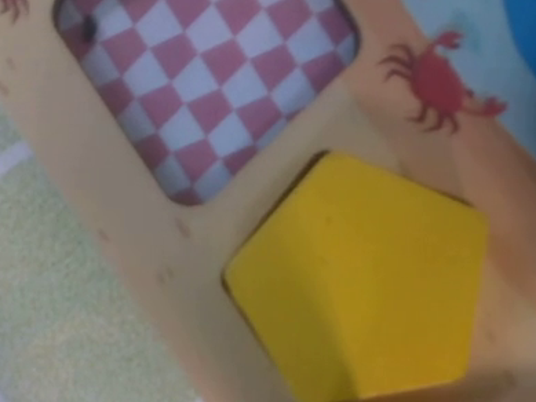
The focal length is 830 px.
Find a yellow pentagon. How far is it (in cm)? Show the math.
Location: (358, 280)
Opposite edges: (243, 244), (470, 339)
Apparent span = √((470 - 243)² + (339 - 244)²) = 246 px
Physical span ≈ 3.6 cm
Distance from the camera = focal length · physical span / apparent span = 830 · 3.6 / 246 = 12.1 cm
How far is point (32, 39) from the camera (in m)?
0.13
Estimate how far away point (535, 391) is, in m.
0.13
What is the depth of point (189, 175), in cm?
12.8
